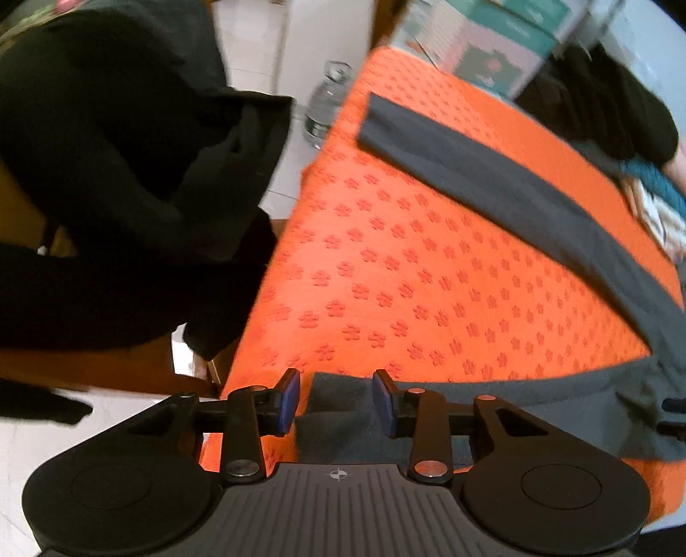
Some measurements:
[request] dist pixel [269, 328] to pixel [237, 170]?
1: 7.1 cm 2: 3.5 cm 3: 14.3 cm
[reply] 3
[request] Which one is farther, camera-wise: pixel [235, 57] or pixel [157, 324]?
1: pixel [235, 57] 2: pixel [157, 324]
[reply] 1
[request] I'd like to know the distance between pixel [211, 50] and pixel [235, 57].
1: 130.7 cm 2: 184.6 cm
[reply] 2
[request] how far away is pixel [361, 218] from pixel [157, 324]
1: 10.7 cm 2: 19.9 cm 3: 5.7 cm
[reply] 2
